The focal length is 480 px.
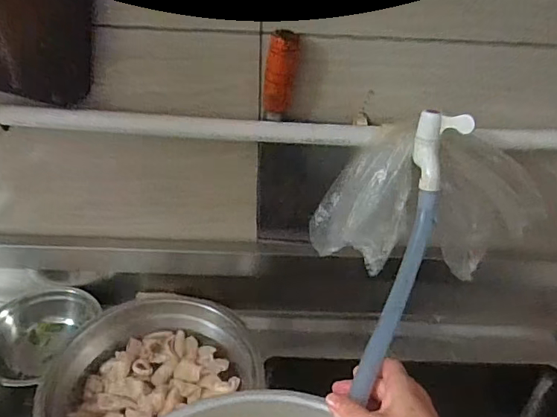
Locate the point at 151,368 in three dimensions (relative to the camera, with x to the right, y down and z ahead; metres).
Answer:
(-0.176, 0.223, 0.669)

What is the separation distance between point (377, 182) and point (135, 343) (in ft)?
1.37

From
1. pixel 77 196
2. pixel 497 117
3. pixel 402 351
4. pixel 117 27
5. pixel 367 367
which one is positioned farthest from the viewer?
pixel 77 196

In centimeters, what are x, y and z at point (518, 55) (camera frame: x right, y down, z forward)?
(29.5, -18.8, 59.2)

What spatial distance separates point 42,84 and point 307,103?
321 millimetres

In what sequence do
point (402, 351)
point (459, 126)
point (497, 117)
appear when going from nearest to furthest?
point (459, 126) → point (497, 117) → point (402, 351)

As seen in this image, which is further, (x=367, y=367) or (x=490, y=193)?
(x=490, y=193)

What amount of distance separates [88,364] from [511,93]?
66.5cm

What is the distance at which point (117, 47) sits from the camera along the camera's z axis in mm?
581

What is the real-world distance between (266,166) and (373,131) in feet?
0.52

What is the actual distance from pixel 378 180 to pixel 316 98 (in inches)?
5.27

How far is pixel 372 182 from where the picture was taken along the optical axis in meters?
0.56

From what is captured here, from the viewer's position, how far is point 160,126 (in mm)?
612

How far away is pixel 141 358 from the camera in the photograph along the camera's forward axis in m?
0.68

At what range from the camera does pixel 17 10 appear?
54.3 cm

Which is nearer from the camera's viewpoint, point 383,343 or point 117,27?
point 383,343

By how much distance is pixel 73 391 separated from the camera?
2.078 feet

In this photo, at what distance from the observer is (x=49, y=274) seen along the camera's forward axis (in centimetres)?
80.0

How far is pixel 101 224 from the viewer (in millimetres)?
1033

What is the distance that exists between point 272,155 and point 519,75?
1.086ft

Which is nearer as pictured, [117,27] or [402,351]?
[117,27]

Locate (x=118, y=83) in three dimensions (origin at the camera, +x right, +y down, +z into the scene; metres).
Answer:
(-0.198, -0.154, 0.596)

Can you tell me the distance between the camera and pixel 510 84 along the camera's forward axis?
2.008ft
